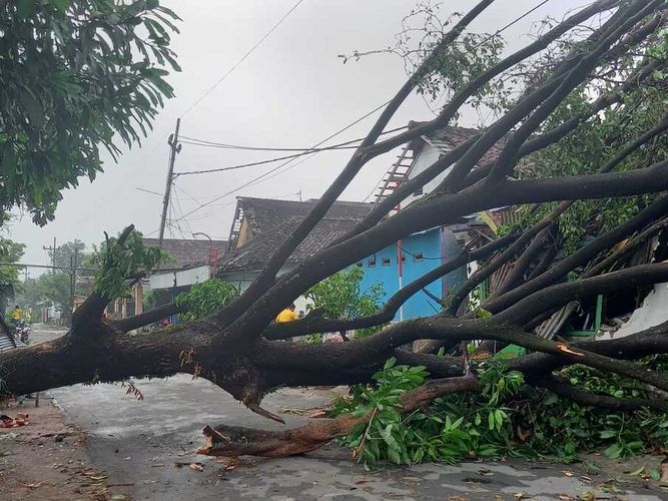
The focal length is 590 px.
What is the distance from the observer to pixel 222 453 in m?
5.45

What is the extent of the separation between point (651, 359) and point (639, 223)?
1495mm

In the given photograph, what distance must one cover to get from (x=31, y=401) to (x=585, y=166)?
9560 mm

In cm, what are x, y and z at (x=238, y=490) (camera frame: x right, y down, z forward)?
(-78, 198, 485)

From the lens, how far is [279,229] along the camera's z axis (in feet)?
78.3

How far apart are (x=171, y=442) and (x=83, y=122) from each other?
3949 millimetres

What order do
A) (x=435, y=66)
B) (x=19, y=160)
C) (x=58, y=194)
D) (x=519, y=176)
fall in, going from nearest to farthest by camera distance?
1. (x=19, y=160)
2. (x=58, y=194)
3. (x=435, y=66)
4. (x=519, y=176)

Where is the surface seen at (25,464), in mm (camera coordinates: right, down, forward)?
(-3080, 2136, 5914)

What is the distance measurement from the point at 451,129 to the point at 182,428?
40.1ft

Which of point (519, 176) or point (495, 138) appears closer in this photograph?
point (495, 138)

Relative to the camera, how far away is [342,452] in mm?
5933

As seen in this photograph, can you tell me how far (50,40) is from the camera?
3.93 meters

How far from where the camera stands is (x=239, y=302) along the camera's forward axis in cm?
639

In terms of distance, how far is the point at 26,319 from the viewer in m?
45.0

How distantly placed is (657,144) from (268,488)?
18.9 ft

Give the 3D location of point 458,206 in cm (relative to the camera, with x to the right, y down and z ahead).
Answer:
(117, -41, 552)

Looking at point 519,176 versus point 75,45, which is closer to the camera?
point 75,45

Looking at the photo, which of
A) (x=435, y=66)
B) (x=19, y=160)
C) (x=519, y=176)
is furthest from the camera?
(x=519, y=176)

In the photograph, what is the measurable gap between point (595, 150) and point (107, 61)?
460cm

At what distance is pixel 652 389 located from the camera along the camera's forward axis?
609 centimetres

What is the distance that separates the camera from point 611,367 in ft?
17.6

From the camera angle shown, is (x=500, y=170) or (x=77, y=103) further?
(x=500, y=170)

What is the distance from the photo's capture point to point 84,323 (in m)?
6.08
